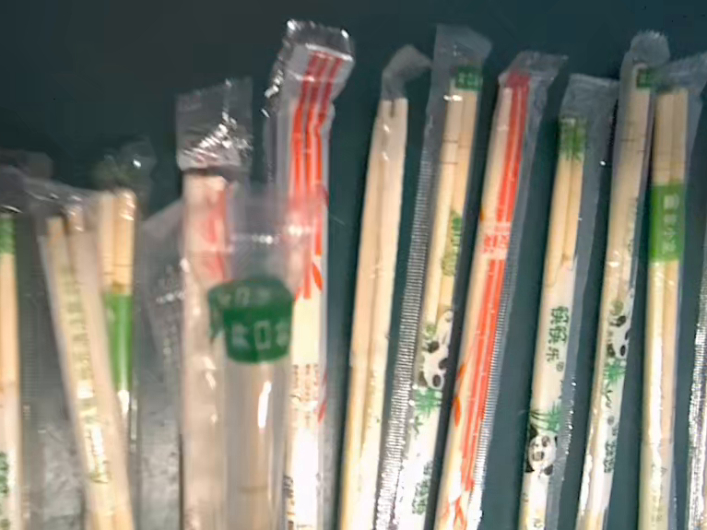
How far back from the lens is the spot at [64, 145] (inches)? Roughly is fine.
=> 6 in
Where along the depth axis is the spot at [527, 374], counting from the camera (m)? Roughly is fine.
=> 0.25 m
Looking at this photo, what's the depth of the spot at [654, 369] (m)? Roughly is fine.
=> 0.27 m
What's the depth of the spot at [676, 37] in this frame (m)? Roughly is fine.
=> 0.24 m
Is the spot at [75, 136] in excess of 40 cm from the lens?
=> no
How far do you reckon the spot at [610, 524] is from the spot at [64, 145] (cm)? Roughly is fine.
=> 26 cm
